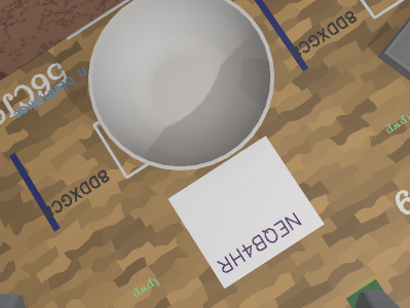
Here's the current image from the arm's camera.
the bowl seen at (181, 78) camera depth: 322 mm
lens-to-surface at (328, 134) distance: 324 mm
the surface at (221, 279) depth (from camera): 321 mm
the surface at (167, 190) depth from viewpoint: 323 mm
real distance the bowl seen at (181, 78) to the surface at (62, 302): 227 mm
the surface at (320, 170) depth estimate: 323 mm
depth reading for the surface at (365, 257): 320 mm
